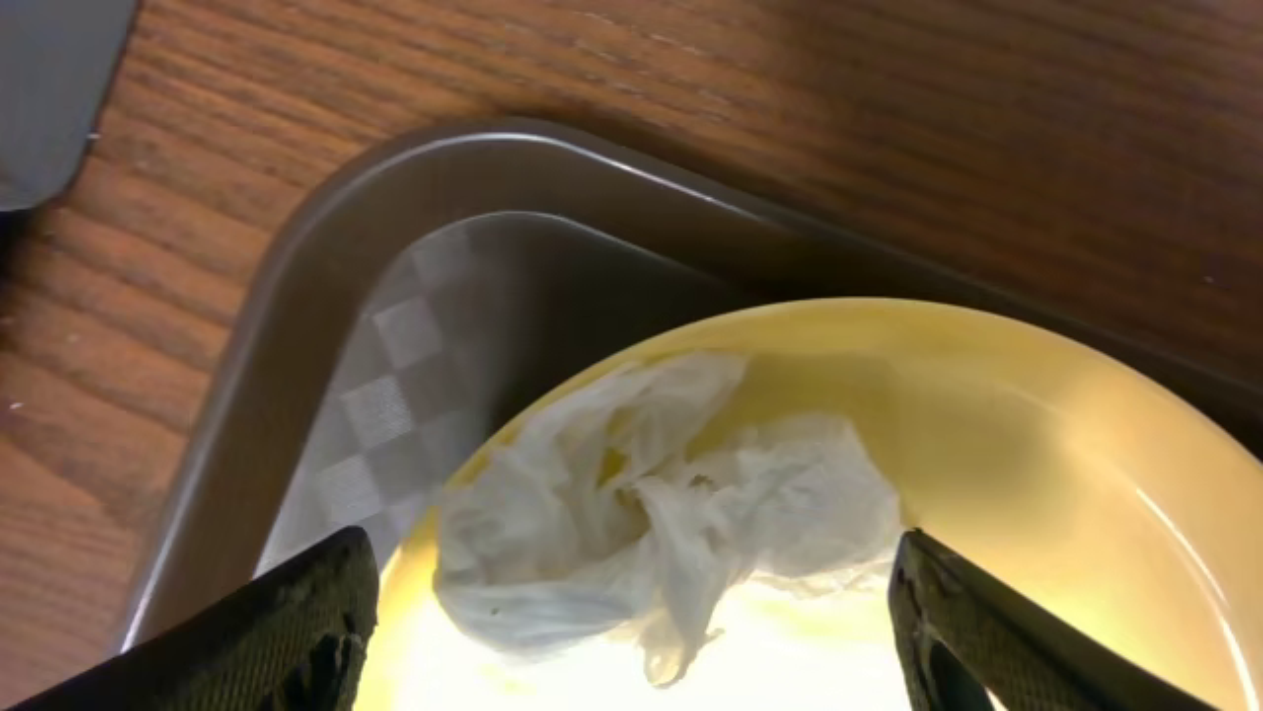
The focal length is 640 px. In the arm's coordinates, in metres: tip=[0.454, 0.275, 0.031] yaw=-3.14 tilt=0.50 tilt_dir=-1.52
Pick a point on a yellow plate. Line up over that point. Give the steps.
Yellow plate: at (1058, 467)
Spot straight below the gripper: (626, 568)
Gap right in the picture ≈ 0.080 m
Gap up in the picture ≈ 0.016 m
Picture right, in the arm's axes = (cos(yaw), sin(yaw)) = (cos(-3.14), sin(-3.14)) = (-1.000, -0.002)
Picture up, in the arm's axes = (-sin(yaw), cos(yaw)) = (0.002, -1.000)
Move = gap right × picture right + gap up × picture up = 0.080 × (-1.000, -0.002) + 0.016 × (0.002, -1.000) = (-0.080, -0.016) m
Goal = tip + move = (0.454, 0.275) + (-0.080, -0.016) = (0.374, 0.259) m
Distance to move = √((-0.080)² + (-0.016)²) = 0.082 m
Already lined up (within 0.02 m)? 0.082 ≥ 0.02, so no
